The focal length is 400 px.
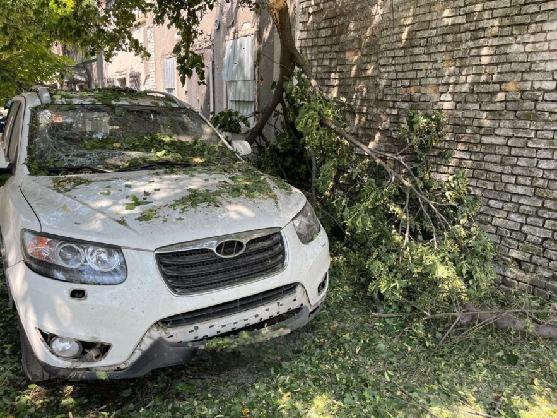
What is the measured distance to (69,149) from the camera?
10.6 ft

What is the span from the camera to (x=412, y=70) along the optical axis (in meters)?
4.55

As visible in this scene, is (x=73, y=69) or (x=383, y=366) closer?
(x=383, y=366)

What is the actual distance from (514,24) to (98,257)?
12.9 feet

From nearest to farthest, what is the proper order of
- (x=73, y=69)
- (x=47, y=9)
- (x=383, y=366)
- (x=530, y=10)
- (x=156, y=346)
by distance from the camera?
(x=156, y=346), (x=383, y=366), (x=530, y=10), (x=47, y=9), (x=73, y=69)

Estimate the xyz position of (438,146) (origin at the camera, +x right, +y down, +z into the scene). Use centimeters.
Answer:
(173, -67, 431)

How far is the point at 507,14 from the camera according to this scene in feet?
11.9

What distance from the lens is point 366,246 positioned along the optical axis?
4293mm

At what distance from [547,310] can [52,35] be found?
7279mm

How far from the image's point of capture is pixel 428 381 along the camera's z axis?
8.86 feet

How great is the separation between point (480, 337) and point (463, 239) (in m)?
1.02

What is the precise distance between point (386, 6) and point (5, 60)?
18.8 feet

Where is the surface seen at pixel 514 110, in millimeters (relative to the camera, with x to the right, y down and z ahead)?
(2147, -893, 3631)

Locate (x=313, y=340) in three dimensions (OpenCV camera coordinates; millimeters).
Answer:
(282, 1046, 3188)

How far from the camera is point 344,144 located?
178 inches

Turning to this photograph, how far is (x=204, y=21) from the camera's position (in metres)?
10.9

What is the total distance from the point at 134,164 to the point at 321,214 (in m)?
2.49

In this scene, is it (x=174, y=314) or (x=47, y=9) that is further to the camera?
(x=47, y=9)

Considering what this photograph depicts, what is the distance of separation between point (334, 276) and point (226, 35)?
25.3 ft

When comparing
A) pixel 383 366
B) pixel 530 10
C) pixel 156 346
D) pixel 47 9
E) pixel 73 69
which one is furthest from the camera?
pixel 73 69

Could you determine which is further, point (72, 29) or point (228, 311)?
point (72, 29)

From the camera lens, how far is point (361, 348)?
3.08 meters

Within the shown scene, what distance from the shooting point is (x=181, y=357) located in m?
2.24
